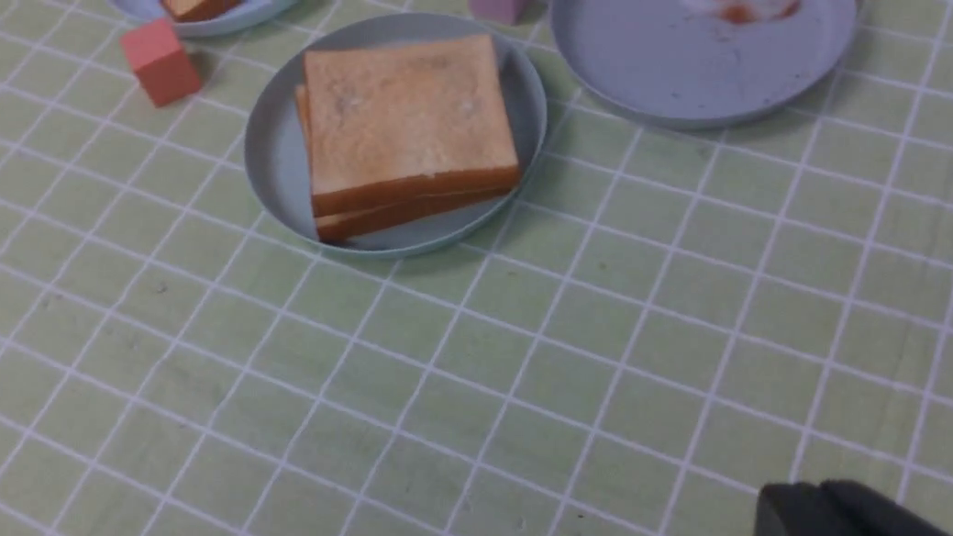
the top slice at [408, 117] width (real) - 111mm
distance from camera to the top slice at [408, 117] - 478mm
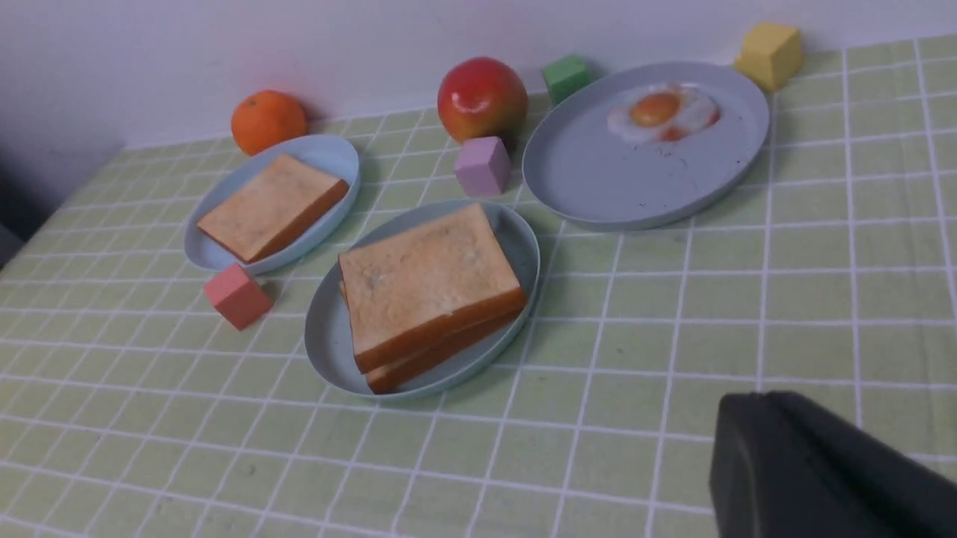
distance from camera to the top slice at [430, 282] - 459mm
